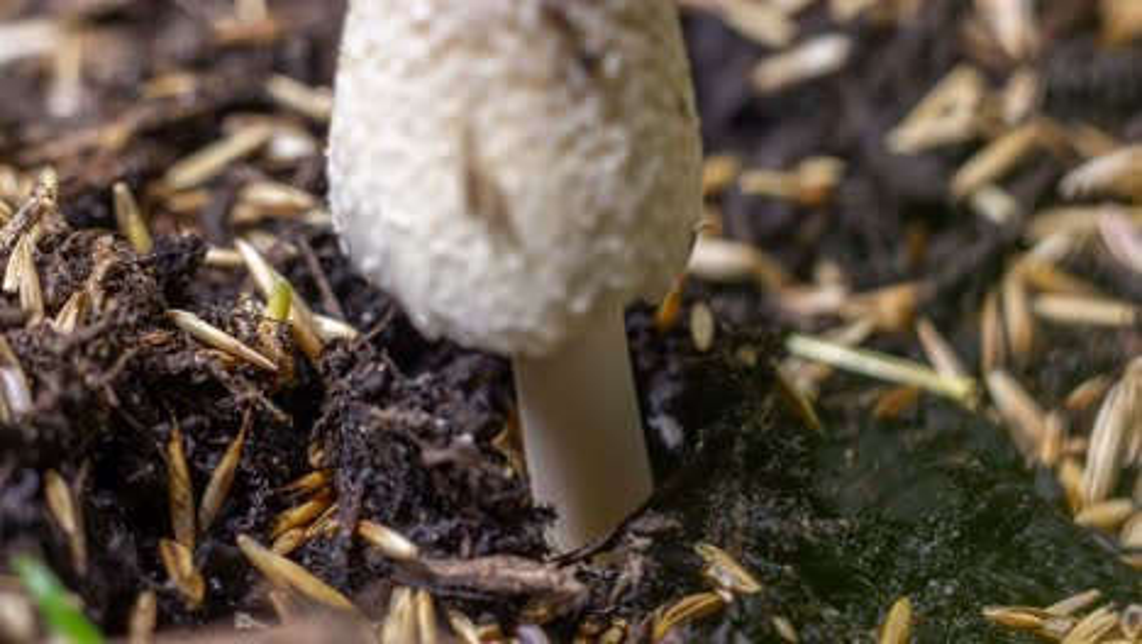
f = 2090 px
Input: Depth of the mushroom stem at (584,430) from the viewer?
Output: 16.8 cm, roughly.
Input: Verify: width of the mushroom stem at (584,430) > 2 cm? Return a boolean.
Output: false
